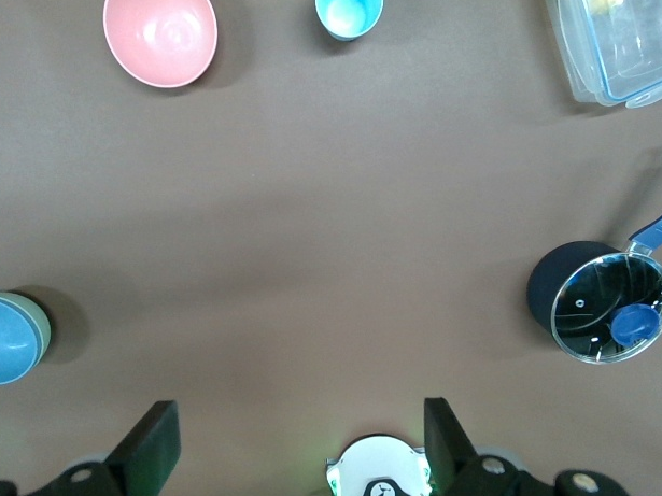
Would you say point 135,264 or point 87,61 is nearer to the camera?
point 87,61

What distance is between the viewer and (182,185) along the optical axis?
605 millimetres

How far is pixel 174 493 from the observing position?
763mm

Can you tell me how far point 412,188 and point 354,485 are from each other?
1.585ft

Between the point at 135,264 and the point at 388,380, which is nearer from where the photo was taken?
the point at 135,264

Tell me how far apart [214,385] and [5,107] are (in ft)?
1.68

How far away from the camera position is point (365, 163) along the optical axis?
23.62 inches

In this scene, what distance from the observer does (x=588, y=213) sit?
2.053 feet

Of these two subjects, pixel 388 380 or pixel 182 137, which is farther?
pixel 388 380

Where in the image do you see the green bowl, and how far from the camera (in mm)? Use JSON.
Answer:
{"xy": [43, 327], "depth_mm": 619}

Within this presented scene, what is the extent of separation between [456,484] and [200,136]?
574 mm

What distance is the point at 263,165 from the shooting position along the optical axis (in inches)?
23.57

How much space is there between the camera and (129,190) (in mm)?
606

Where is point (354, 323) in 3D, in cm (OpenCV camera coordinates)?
(3.8, 12.1, 67.1)

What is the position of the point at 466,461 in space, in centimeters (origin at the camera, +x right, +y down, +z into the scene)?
(3.7, 5.8, 11.1)

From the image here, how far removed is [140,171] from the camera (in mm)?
599

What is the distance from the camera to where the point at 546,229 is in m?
0.63

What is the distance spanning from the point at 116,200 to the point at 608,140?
72.0 centimetres

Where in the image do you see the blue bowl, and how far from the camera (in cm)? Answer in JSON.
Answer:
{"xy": [3, 339], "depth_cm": 62.7}
